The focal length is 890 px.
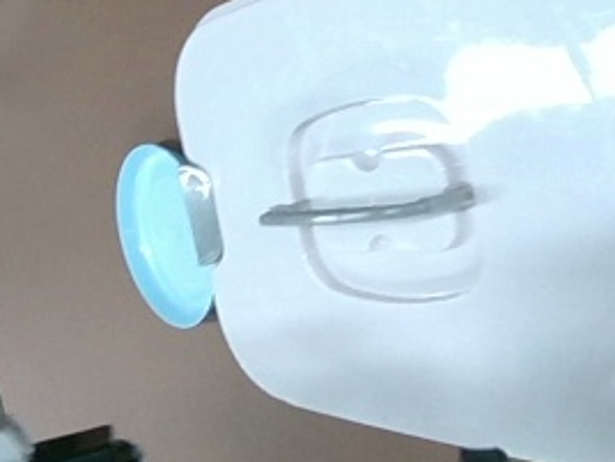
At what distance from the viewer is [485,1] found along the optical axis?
35.0 centimetres

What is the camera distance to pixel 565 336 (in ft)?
1.189

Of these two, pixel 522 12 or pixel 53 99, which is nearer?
pixel 522 12

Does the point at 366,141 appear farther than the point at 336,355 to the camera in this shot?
No

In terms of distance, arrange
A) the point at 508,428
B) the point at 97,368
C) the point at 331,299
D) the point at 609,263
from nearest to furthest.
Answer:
the point at 609,263 → the point at 508,428 → the point at 331,299 → the point at 97,368

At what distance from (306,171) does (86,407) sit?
2.627 feet

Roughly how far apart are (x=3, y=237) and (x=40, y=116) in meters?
0.273

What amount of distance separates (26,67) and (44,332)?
1.230ft

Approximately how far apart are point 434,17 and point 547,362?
14.9cm

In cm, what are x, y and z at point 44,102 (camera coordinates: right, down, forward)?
(-32.3, -15.8, 106.4)

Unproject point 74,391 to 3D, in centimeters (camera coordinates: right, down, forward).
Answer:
(-31.2, 21.3, 119.3)

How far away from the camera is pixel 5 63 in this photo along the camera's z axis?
1.128 metres

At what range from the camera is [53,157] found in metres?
1.075

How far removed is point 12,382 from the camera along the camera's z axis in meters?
1.381

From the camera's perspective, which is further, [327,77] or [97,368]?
[97,368]

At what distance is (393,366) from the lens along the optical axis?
0.453m

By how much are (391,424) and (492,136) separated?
0.172 m

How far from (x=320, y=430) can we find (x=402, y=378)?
1.101ft

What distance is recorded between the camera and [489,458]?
14.8 centimetres

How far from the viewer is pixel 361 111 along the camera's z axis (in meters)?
0.423

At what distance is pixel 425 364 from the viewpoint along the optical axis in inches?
17.07

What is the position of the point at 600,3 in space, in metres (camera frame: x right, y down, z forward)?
(0.103, -0.081, 0.313)

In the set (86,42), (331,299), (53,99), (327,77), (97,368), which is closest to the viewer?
(327,77)
